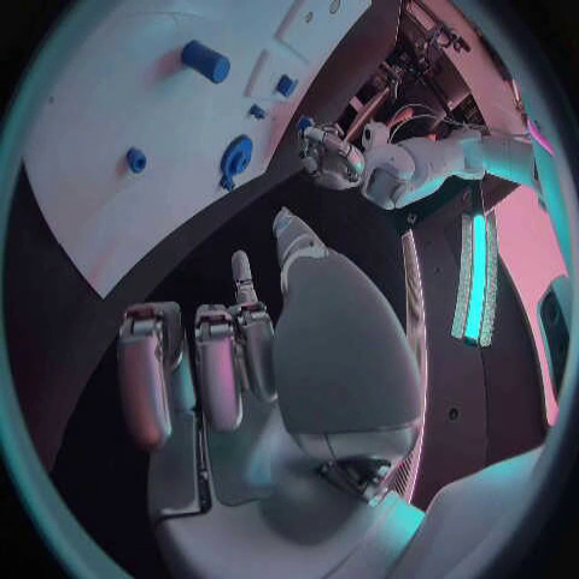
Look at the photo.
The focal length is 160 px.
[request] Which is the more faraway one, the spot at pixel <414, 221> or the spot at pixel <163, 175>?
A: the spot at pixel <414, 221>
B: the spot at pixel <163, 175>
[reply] A
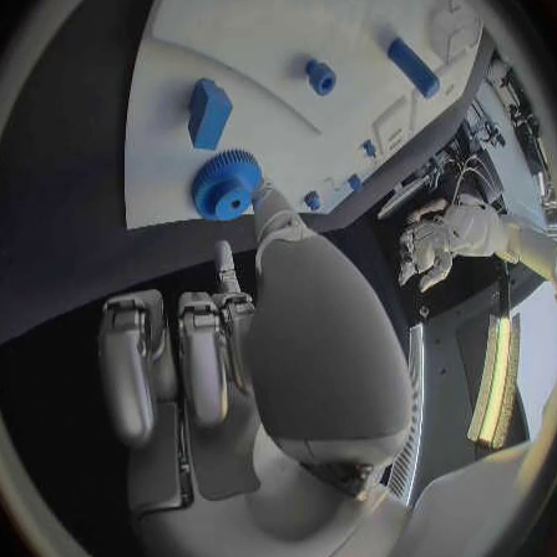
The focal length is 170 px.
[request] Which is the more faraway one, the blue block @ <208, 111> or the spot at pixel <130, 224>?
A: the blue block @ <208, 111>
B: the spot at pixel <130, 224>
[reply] B
